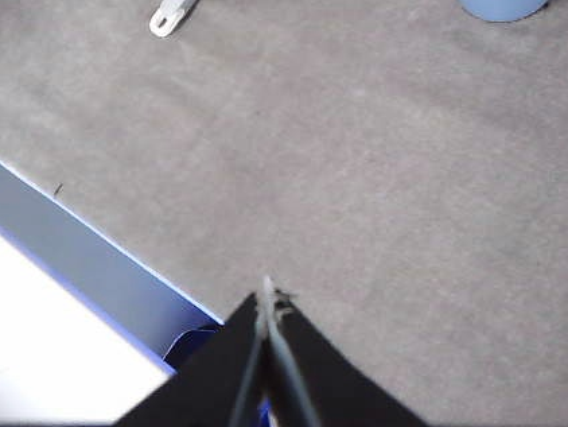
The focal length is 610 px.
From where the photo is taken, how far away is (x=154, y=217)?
15.40 inches

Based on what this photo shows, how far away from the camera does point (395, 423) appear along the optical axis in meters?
0.082

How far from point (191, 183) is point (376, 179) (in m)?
0.119

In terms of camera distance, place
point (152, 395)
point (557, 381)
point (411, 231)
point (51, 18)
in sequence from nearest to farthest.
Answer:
point (152, 395)
point (557, 381)
point (411, 231)
point (51, 18)

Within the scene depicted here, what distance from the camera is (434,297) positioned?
32.8 centimetres

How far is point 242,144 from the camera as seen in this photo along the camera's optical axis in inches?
15.23

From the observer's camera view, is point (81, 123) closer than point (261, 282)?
No

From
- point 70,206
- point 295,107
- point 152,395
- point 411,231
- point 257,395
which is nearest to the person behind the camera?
point 152,395

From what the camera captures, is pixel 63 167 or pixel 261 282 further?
pixel 63 167

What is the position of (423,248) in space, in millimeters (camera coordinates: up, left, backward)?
(-19, -76, -337)

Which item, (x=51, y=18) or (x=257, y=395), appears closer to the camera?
(x=257, y=395)

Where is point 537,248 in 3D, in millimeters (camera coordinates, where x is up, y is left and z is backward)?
(-18, -131, -319)

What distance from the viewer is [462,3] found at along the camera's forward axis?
14.28 inches

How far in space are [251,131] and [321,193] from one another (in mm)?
64

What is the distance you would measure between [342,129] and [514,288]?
132mm

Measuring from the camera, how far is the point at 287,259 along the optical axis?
0.358 m

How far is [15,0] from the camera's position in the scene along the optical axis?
0.481 metres

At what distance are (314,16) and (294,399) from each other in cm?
33.9

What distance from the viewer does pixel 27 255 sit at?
44.0cm

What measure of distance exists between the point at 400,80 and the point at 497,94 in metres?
0.056

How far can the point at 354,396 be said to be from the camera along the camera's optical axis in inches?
3.51

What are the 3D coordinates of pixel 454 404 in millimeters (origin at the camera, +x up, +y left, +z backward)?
(-96, -85, -312)

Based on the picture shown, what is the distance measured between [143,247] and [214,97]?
0.359 ft
